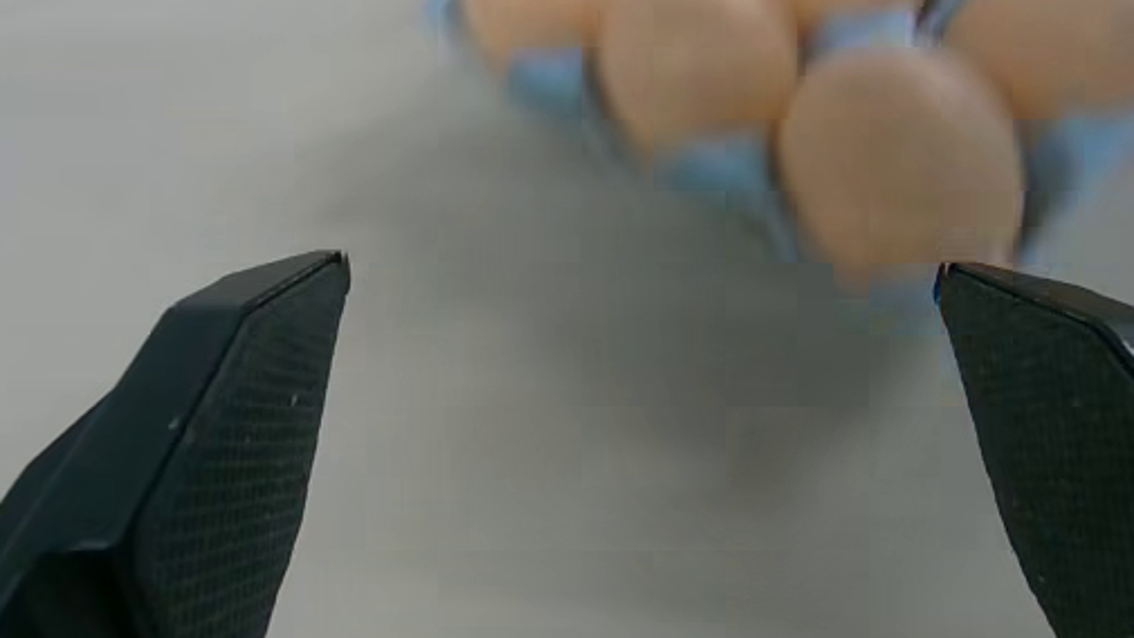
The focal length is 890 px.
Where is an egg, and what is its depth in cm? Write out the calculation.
Location: (699, 57)
Endpoints: (596, 65), (791, 22)
Apparent size = √((791 − 596)² + (65 − 22)²) = 200 px
Actual size ≈ 3.8 cm
Depth = focal length × actual size ÷ apparent size = 890 × 3.8 ÷ 200 = 16.9 cm
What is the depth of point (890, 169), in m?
0.141
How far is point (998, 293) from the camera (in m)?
0.090
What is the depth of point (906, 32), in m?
0.172
